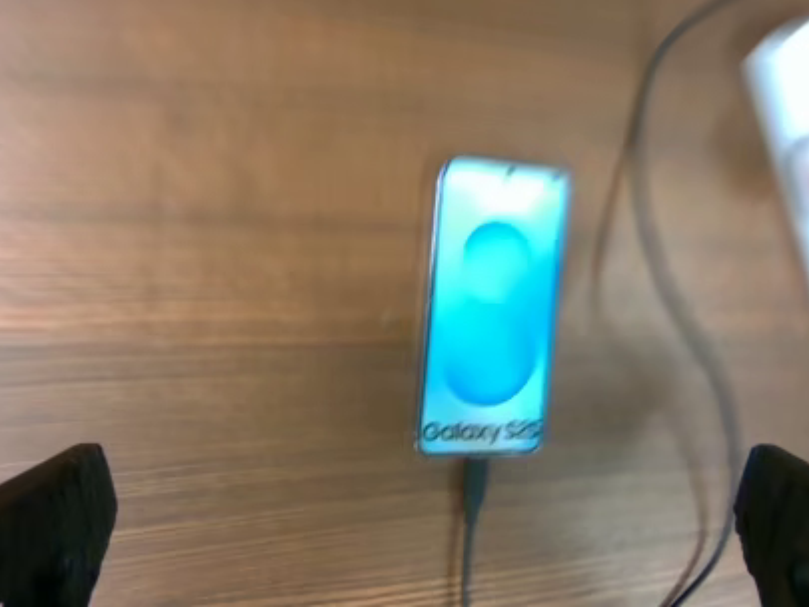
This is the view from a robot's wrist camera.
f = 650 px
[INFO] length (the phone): 0.15 m.
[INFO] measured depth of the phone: 0.33 m.
